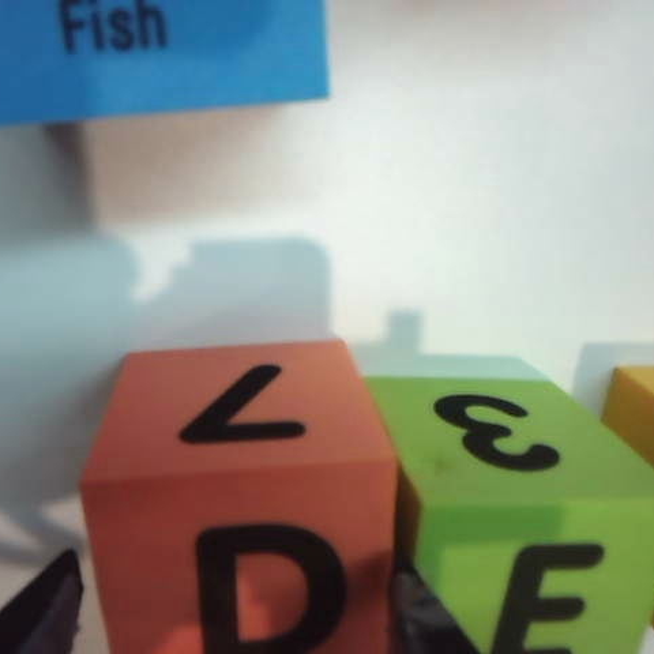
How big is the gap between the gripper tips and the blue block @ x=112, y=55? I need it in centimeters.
roughly 7.5 cm
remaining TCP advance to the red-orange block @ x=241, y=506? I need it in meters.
0.007 m forward.
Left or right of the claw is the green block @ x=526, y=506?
Should be right.
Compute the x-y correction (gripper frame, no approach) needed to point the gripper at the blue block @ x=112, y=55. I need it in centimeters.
Go 1.2 cm left and 7.2 cm up.
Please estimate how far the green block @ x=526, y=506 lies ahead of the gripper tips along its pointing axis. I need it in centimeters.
1.4 cm ahead.
